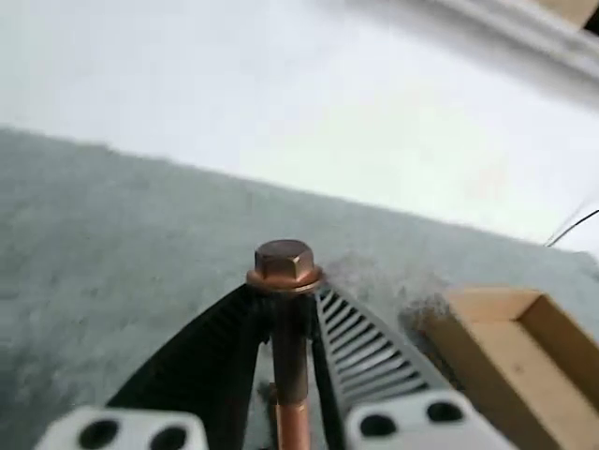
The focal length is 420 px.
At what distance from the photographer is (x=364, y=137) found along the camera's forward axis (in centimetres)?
47.0

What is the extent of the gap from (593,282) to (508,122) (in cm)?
32.5

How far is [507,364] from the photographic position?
381mm

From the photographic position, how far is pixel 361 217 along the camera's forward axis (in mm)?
537

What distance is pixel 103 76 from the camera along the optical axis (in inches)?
14.78

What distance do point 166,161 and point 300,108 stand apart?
0.157m

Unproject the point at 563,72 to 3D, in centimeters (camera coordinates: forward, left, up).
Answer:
(47.7, -29.8, 17.1)

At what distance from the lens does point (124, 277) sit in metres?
0.300

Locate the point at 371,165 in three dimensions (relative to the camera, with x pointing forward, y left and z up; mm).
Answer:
(493, -83, 68)

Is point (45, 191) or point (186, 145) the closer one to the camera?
point (45, 191)

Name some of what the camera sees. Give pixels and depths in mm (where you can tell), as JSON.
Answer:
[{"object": "copper bolt", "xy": [284, 267], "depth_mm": 110}, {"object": "cardboard box", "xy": [487, 338]}]

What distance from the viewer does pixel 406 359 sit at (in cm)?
8.9

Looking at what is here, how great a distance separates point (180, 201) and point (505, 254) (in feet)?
1.528

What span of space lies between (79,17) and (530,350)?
49.9 cm

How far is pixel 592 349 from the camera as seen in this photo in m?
0.370

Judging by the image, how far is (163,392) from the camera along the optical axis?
8.6 centimetres

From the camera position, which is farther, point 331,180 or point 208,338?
point 331,180

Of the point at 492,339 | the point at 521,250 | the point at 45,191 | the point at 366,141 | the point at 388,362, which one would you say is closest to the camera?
the point at 388,362
